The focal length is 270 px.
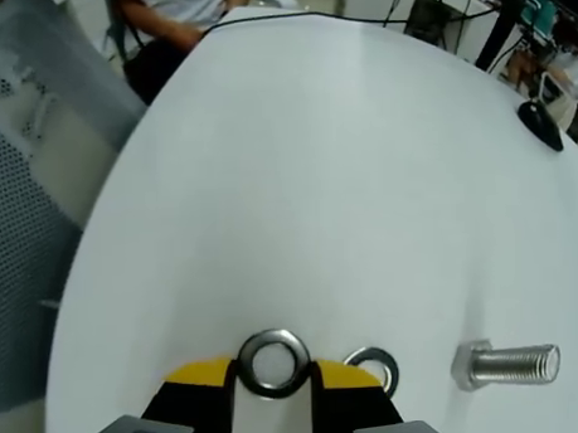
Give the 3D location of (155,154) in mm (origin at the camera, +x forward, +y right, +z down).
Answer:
(166, -91, -45)

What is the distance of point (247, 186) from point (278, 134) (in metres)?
0.047

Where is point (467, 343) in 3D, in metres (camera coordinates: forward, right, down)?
(0.123, 0.112, 0.072)

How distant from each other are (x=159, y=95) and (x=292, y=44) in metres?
0.144

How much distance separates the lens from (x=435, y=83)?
0.768 ft

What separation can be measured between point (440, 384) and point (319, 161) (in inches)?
6.11

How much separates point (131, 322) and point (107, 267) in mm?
38

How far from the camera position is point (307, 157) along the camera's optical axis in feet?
0.556

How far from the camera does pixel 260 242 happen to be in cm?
14.2

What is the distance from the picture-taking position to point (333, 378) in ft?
0.272

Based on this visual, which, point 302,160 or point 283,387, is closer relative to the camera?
point 283,387

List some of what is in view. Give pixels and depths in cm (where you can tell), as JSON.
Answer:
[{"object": "steel washer", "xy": [271, 361], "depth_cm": 11.5}, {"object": "white table", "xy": [357, 164], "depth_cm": 17.0}, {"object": "silver hex-head bolt", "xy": [508, 364]}]

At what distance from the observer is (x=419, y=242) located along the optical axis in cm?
14.9

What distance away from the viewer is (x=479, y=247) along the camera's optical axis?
0.152m

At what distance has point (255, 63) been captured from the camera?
0.716ft

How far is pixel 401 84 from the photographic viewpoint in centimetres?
22.1

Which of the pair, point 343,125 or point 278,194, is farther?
point 343,125

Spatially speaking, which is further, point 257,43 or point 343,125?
point 257,43
